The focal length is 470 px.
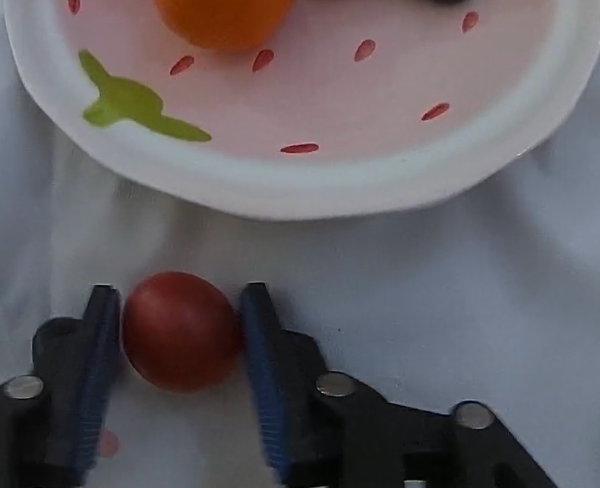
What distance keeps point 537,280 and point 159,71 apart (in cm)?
12.5

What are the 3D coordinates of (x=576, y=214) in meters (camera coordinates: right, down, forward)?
(0.078, -0.005, 0.114)

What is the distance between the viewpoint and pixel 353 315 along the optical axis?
124 millimetres

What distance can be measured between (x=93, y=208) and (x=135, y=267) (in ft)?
0.08

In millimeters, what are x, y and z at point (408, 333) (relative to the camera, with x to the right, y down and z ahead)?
(29, 24, 121)

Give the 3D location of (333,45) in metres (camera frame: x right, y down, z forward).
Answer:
(0.012, -0.058, 0.132)

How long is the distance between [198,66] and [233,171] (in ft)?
0.15

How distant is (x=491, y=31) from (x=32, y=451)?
15.3 centimetres

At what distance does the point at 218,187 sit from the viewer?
4.10 inches

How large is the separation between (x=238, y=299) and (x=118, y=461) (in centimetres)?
6.3

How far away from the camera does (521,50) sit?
0.373 feet

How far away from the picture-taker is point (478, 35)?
4.91 inches

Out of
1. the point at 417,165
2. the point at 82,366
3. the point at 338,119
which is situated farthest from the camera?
the point at 338,119

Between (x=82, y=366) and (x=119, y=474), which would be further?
(x=119, y=474)

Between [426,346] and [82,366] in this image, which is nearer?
[82,366]

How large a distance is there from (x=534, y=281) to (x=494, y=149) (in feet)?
0.13

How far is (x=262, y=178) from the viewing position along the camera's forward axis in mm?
107

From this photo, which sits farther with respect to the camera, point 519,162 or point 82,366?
point 519,162

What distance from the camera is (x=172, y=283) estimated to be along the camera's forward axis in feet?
0.38

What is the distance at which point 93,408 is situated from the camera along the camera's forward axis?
82mm

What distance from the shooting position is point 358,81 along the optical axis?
130 millimetres

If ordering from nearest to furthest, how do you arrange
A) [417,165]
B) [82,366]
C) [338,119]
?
[82,366], [417,165], [338,119]

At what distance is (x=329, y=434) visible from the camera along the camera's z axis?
80 millimetres
